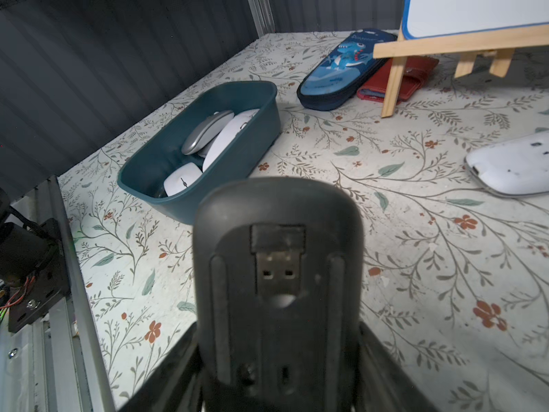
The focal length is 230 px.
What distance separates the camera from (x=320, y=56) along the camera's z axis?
511 mm

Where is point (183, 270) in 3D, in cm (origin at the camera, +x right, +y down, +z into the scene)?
(-10.6, 6.9, 27.3)

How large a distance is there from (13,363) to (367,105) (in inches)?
21.16

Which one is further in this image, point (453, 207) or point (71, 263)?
point (71, 263)

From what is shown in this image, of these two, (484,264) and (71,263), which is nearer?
(484,264)

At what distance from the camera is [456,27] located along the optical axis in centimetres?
22.7

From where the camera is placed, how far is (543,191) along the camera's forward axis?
0.607 ft

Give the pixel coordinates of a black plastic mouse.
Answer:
[277, 271]

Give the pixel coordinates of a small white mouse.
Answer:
(183, 180)

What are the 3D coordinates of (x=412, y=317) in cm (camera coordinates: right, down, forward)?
(10.7, 7.9, 17.6)

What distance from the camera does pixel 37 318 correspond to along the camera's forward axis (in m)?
0.302

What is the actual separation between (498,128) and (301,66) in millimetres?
385

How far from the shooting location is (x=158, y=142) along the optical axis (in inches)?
14.42

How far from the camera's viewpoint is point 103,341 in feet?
0.819

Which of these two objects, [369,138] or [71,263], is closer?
[369,138]

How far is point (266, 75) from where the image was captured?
1.785ft

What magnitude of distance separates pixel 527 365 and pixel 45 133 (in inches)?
32.07

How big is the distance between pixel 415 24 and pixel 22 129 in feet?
2.432

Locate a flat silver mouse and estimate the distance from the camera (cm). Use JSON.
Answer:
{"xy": [208, 132], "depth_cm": 36.5}

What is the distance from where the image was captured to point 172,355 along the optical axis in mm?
63
